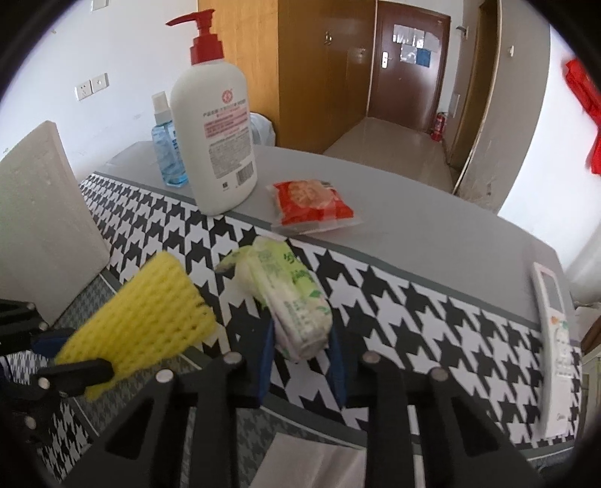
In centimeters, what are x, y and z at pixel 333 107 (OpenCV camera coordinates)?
(29.6, -135.3, 178.0)

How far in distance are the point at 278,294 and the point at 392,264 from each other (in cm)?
11.0

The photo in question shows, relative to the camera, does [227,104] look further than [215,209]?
No

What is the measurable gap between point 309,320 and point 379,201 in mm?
179

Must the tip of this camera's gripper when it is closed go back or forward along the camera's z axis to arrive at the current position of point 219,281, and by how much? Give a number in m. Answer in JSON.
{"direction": "forward", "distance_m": 0.039}

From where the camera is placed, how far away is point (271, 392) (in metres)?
0.117

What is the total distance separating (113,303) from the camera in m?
0.096

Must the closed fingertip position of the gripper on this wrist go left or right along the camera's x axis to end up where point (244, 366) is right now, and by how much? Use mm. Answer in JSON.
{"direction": "left", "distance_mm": 22}

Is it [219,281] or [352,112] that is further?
[352,112]

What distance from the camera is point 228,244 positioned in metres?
0.194

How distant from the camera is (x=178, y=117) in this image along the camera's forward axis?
14.3cm

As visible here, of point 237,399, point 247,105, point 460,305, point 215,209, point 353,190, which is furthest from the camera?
point 353,190

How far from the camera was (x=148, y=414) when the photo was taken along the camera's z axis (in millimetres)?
49

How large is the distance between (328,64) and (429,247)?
1888 millimetres

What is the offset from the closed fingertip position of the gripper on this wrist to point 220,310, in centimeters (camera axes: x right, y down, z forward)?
(-5.8, 0.2, 2.3)

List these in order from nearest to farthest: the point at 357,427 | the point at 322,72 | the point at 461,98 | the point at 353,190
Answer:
the point at 357,427 → the point at 353,190 → the point at 322,72 → the point at 461,98

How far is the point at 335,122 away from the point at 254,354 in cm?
233.5

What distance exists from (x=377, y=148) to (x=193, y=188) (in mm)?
2368

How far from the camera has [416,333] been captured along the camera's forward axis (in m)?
0.140

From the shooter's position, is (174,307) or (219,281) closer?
(174,307)

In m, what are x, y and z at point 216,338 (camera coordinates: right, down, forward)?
(-0.056, 0.055, 0.139)

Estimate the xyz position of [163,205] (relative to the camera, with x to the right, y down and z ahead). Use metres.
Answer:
(-0.164, -0.060, 0.237)

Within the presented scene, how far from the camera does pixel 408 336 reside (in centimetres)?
13.9

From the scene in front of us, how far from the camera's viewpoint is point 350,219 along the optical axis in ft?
0.622

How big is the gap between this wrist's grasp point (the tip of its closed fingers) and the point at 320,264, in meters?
0.059

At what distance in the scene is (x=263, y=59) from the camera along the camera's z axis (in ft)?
2.942

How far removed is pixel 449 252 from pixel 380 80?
3.542 meters
